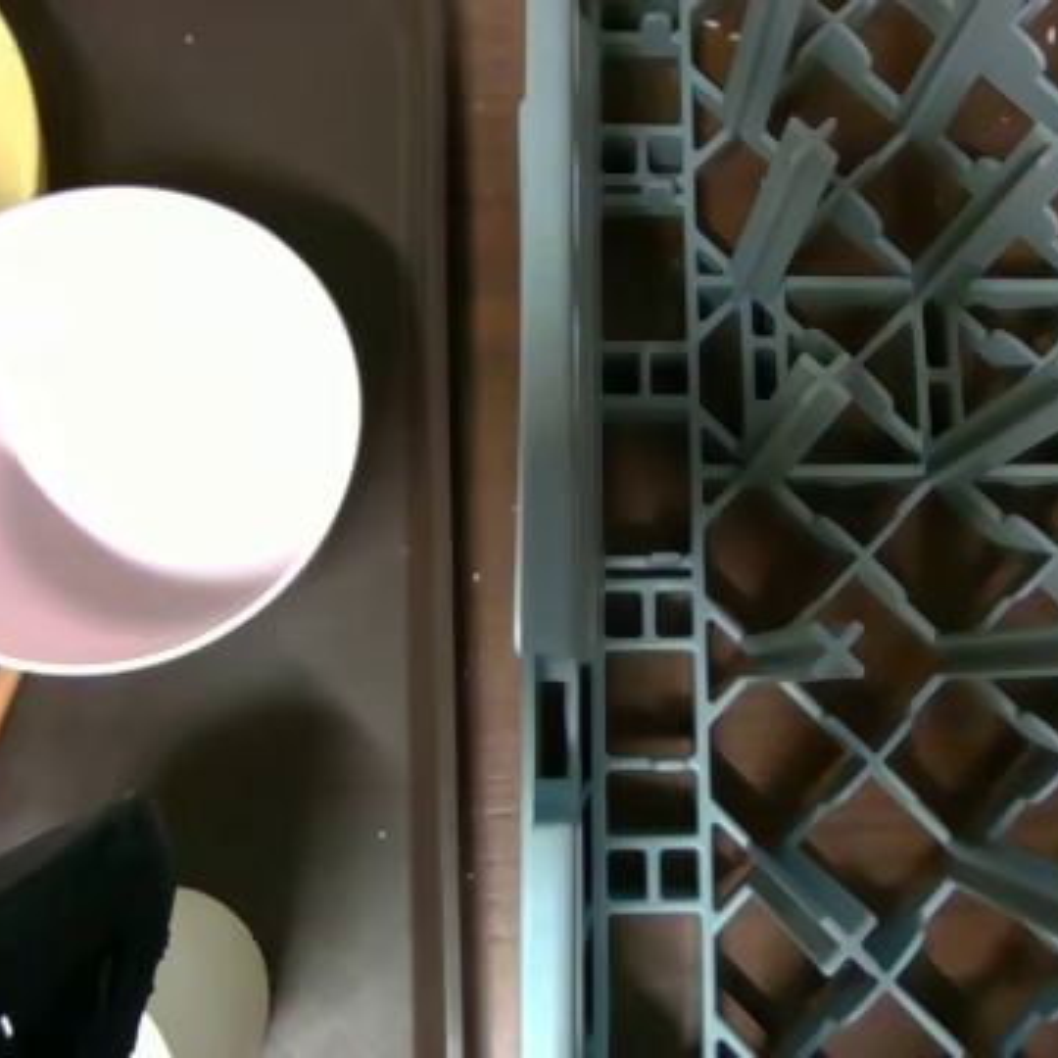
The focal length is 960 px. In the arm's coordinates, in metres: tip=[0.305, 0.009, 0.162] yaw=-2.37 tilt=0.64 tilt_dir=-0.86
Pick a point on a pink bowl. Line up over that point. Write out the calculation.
Pink bowl: at (95, 427)
Where the gripper would land: (601, 804)
Gap right in the picture ≈ -0.138 m
Gap up in the picture ≈ 0.094 m
Picture right, in the arm's axes = (cos(yaw), sin(yaw)) = (cos(-2.37), sin(-2.37)) = (-0.717, -0.697)
Picture up, in the arm's axes = (-sin(yaw), cos(yaw)) = (0.697, -0.717)
Move = gap right × picture right + gap up × picture up = -0.138 × (-0.717, -0.697) + 0.094 × (0.697, -0.717) = (0.164, 0.029) m
New position = tip + move = (0.305, 0.009) + (0.164, 0.029) = (0.469, 0.038) m
Length of the move = √(0.164² + 0.029²) = 0.167 m
Lined up already (within 0.02 m)? 0.167 ≥ 0.02, so no
